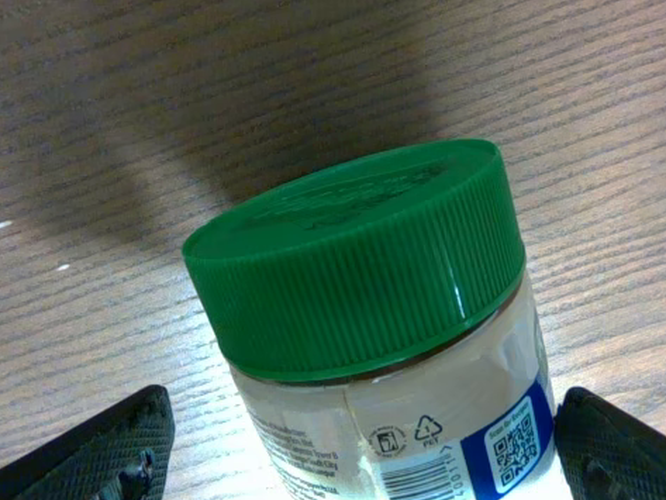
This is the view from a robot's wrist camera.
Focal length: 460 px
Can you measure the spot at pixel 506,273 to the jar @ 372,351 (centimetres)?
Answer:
Roughly 3 cm
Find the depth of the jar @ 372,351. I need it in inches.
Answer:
Roughly 3 in
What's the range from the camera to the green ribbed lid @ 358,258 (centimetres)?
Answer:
Roughly 7 cm
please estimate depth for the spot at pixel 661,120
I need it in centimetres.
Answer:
Roughly 13 cm
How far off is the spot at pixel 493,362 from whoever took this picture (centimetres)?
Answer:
Roughly 7 cm
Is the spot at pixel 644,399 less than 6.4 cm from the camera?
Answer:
No
